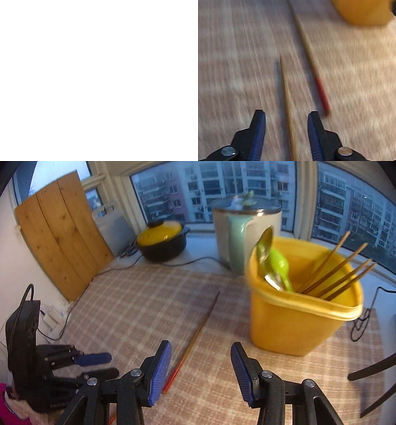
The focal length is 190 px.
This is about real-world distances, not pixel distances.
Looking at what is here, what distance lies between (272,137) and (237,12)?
0.17 metres

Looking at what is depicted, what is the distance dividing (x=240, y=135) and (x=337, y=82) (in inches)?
6.21

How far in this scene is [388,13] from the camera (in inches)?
10.58

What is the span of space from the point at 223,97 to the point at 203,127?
0.04m

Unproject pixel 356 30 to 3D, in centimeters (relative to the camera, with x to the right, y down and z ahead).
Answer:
(9.7, -8.0, 28.4)

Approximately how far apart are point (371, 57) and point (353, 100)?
8.6 centimetres

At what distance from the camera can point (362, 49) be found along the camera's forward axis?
0.27 m

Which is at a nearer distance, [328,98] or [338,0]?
[328,98]

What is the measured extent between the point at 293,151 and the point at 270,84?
0.245 feet

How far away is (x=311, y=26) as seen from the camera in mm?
260

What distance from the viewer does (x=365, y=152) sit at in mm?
189

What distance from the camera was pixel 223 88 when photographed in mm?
181

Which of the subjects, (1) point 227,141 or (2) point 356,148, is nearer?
(1) point 227,141

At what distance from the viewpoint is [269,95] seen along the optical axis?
19.3cm

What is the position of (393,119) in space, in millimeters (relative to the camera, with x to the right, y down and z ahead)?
(130, 53, 221)

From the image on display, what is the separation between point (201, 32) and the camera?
20.5 centimetres

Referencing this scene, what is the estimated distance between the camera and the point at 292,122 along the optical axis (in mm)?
185

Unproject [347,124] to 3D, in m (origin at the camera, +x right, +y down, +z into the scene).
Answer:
(0.057, 0.050, 0.201)

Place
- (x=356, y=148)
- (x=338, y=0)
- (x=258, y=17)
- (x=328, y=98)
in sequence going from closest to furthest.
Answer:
(x=356, y=148)
(x=328, y=98)
(x=258, y=17)
(x=338, y=0)

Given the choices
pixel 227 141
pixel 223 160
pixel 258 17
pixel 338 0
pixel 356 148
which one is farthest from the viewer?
pixel 338 0

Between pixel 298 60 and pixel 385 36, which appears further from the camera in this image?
pixel 385 36

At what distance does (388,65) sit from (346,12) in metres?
0.11

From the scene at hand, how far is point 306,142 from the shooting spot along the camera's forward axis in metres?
0.18
